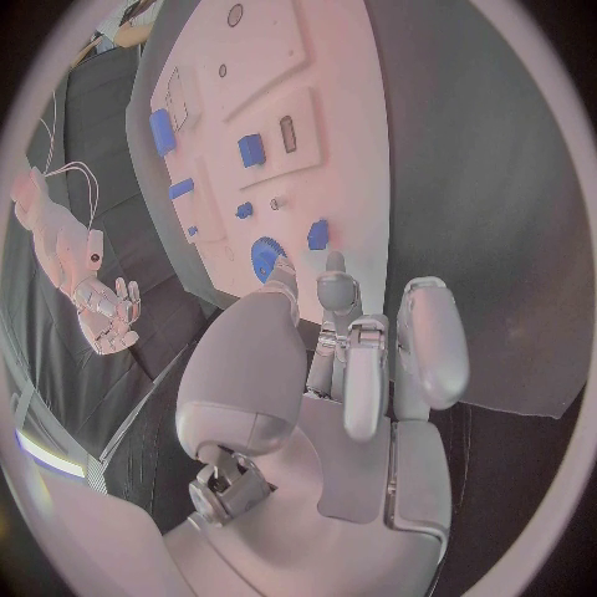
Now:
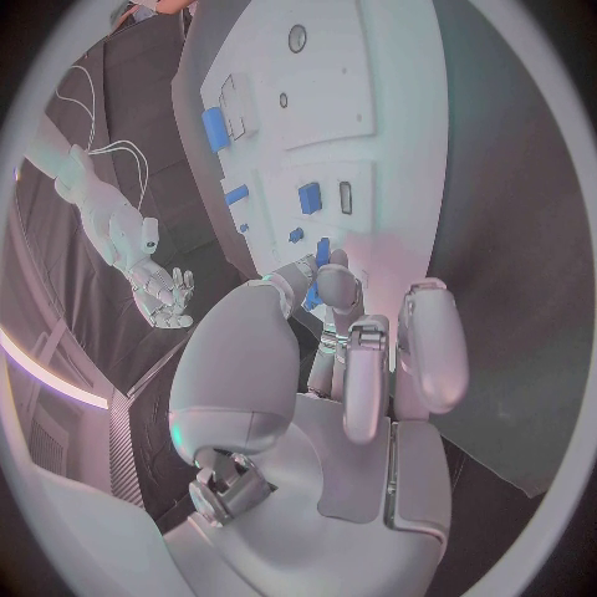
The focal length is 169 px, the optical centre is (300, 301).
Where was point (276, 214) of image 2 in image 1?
[223, 200]
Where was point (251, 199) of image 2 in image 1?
[197, 192]
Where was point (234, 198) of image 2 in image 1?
[178, 192]
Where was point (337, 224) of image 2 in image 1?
[284, 171]
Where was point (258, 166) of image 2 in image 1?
[202, 152]
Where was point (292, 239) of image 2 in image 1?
[240, 214]
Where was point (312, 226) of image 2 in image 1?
[260, 191]
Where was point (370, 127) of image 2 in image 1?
[302, 55]
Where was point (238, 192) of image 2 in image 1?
[182, 185]
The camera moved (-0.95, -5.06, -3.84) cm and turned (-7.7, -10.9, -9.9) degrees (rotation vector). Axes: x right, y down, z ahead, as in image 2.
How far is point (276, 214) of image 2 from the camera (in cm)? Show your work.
Same point in image 1: (223, 200)
Lens distortion: too large to triangulate
Depth ≈ 24.6 cm
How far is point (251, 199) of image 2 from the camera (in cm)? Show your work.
Same point in image 1: (197, 192)
Lens distortion: too large to triangulate
Depth ≈ 25.2 cm
